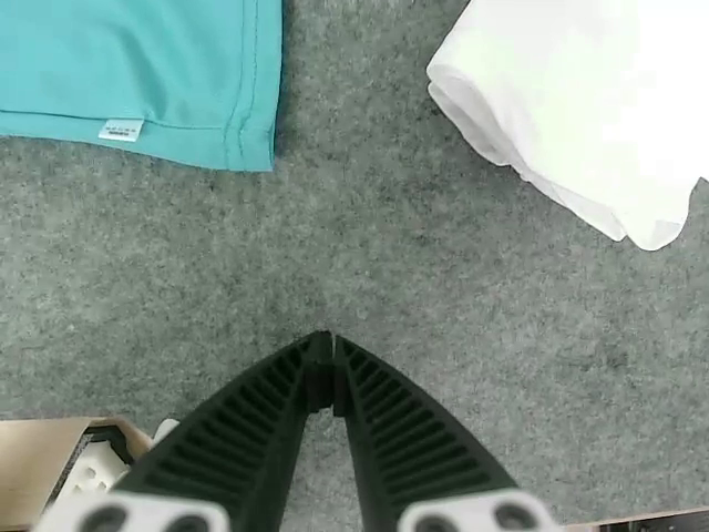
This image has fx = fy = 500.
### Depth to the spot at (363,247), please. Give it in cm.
24.8

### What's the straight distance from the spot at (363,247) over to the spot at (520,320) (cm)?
9.5

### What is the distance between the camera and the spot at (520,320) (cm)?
27.0

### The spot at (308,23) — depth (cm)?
22.6

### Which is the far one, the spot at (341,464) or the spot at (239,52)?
spot at (341,464)

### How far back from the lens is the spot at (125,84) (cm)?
20.4

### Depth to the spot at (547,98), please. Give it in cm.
21.7

